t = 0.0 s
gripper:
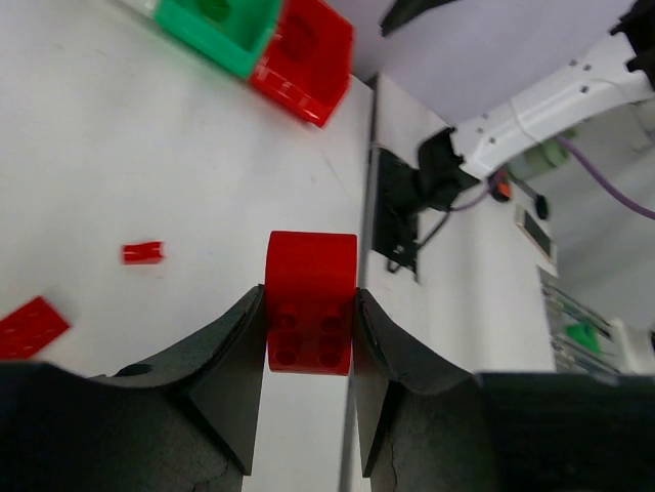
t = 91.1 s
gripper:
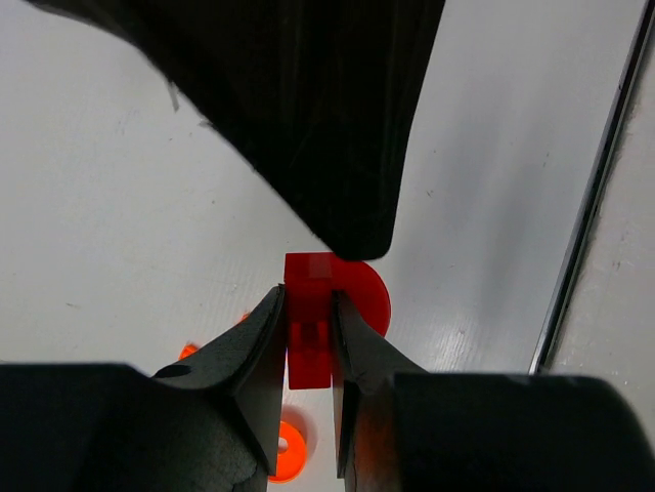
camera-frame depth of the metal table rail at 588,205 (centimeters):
29.7
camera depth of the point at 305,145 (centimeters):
8.0
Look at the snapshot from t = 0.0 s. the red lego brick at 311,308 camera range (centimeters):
13.8
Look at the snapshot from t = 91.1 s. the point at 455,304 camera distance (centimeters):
30.8
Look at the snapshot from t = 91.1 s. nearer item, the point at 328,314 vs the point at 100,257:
point at 328,314
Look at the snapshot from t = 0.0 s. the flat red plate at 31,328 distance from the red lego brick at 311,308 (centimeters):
23.9
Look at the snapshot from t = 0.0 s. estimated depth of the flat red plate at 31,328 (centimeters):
27.0
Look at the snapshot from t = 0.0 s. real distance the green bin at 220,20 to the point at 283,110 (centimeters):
14.4
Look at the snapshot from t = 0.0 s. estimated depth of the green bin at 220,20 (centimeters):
53.7
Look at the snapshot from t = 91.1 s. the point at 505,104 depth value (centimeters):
30.9
